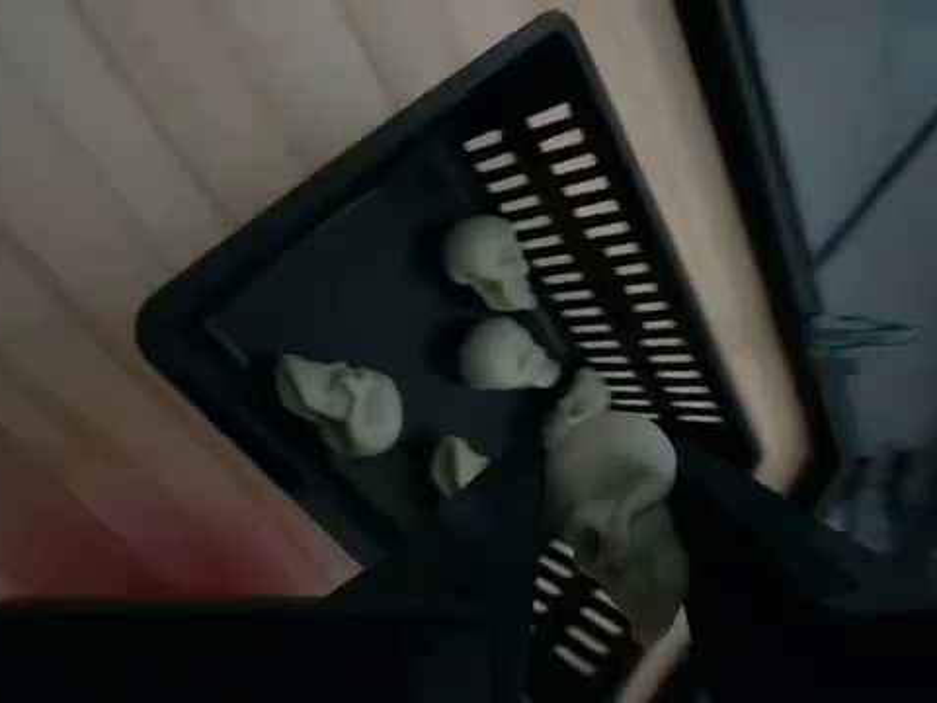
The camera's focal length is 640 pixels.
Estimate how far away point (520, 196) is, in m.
0.18
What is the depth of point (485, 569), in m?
0.06
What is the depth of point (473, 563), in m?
0.07
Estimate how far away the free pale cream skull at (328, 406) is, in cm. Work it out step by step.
Actual span ≈ 3.0 cm
Opposite edges: (281, 399), (400, 418)
Span in pixels = √((400 − 281)² + (418 − 399)²) = 121 px
Distance from the camera = focal length × actual span ÷ span in pixels = 640 × 3.0 ÷ 121 = 15.9 cm
